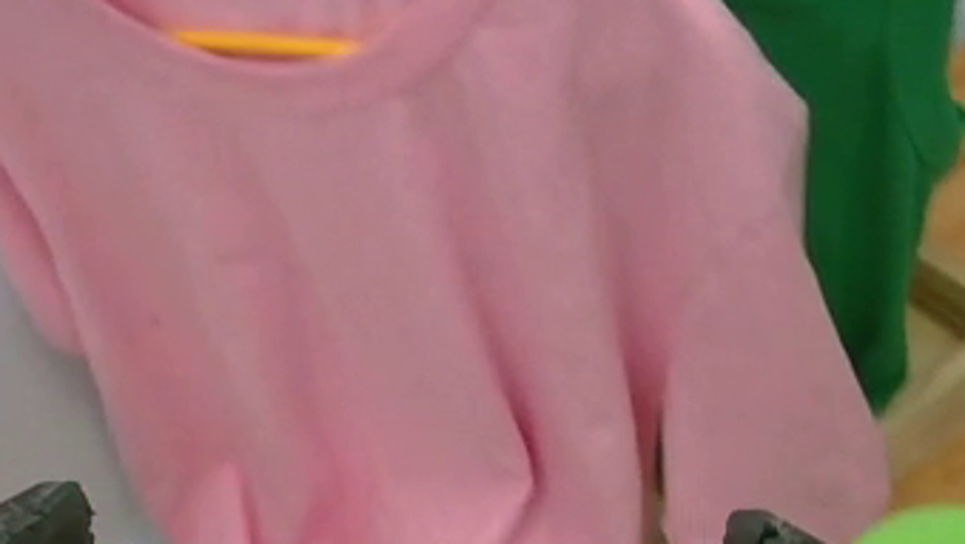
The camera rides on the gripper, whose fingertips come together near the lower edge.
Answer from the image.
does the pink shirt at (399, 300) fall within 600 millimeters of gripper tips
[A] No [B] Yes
B
